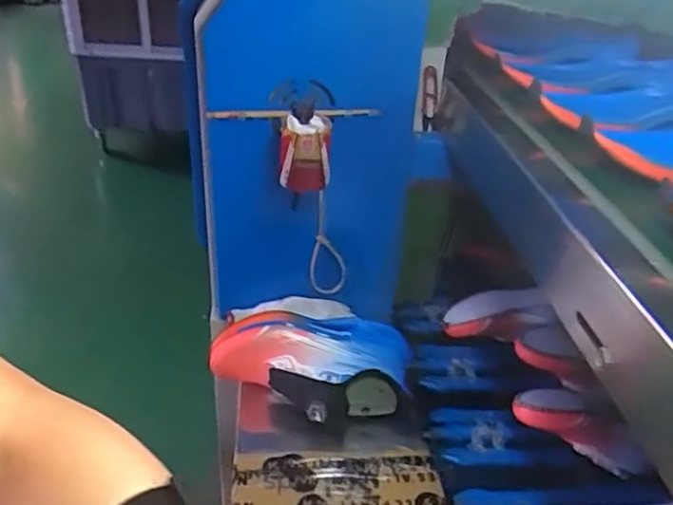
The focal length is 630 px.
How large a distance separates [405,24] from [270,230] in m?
0.424

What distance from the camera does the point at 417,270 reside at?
39.58 inches

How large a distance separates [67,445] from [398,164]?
70.3 centimetres

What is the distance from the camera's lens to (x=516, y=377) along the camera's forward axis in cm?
92.8

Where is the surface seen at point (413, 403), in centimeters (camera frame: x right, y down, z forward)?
(10.1, 20.0, 83.8)

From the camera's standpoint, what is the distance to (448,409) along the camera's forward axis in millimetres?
887

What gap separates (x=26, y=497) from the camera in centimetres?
31.0

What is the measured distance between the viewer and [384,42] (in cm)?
112.8

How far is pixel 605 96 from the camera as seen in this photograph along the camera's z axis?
0.737m

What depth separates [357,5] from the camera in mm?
1077

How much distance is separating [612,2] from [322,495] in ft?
2.332

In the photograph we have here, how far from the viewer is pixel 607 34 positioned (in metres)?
0.847

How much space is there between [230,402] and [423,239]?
1.226 feet

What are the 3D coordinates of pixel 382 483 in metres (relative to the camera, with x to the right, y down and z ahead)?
(0.053, 0.268, 0.735)

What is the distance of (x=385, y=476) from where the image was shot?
743 millimetres

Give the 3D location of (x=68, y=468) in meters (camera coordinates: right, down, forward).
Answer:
(-0.133, 0.107, 0.315)

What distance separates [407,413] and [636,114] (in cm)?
45.7

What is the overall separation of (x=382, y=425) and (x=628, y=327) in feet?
1.082

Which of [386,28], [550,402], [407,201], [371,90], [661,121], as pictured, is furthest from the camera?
[371,90]

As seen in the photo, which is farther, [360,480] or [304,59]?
[304,59]

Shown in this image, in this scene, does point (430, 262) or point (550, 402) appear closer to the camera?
point (550, 402)

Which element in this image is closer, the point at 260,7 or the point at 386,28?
the point at 386,28

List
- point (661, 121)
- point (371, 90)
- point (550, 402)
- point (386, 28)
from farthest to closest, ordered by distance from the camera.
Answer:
point (371, 90) > point (386, 28) > point (550, 402) > point (661, 121)
